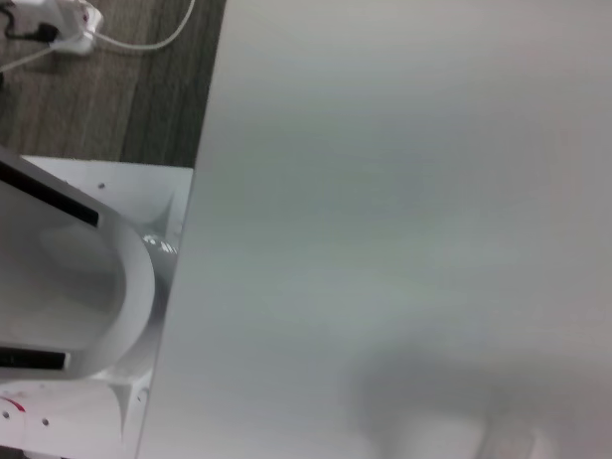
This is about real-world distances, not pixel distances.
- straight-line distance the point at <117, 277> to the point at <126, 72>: 63.9 centimeters
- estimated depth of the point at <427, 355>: 22.3 centimeters
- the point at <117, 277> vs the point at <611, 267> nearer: The point at <611, 267>
